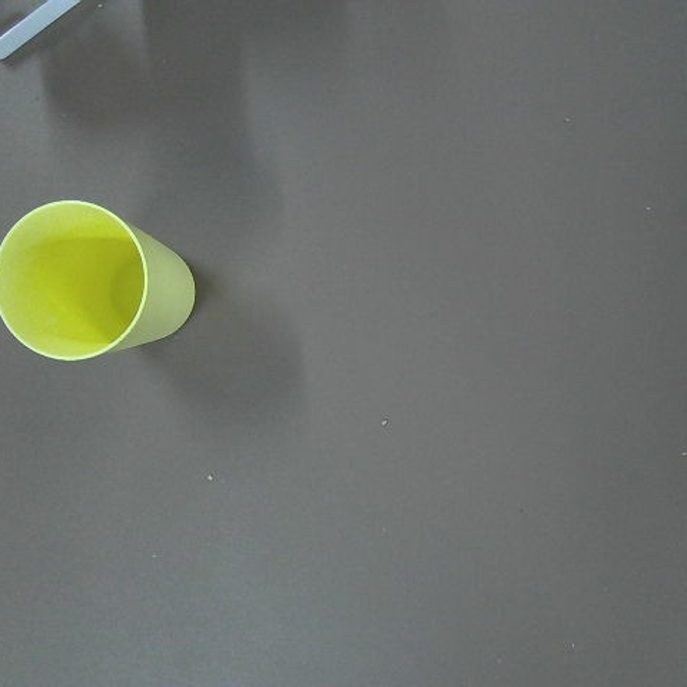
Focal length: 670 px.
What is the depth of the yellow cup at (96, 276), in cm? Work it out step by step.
Real size ≈ 8.3 cm
Edge pixels: (48, 356), (128, 225)
Apparent size = √((128 − 48)² + (356 − 225)²) = 153 px
Depth = focal length × real size / apparent size = 670 × 8.3 / 153 = 36.3 cm
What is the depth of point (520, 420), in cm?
38.8
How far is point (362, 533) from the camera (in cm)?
39.3
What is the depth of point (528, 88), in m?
0.39
